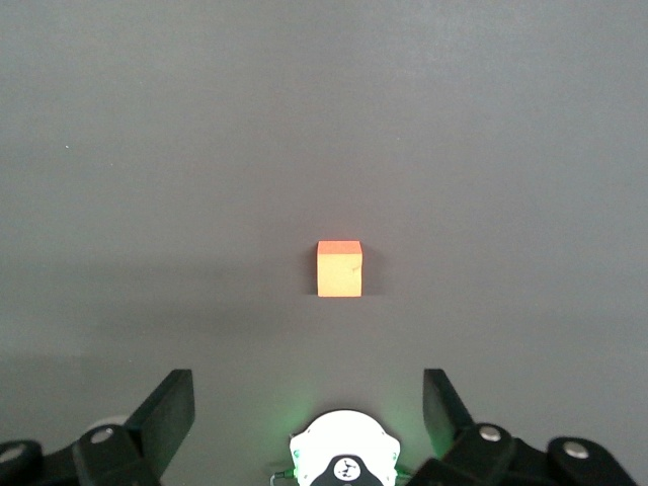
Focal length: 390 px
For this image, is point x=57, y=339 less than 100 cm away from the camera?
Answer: Yes.
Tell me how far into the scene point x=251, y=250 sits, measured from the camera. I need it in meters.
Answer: Approx. 0.588 m.
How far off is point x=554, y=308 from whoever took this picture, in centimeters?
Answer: Approx. 61.0 cm.
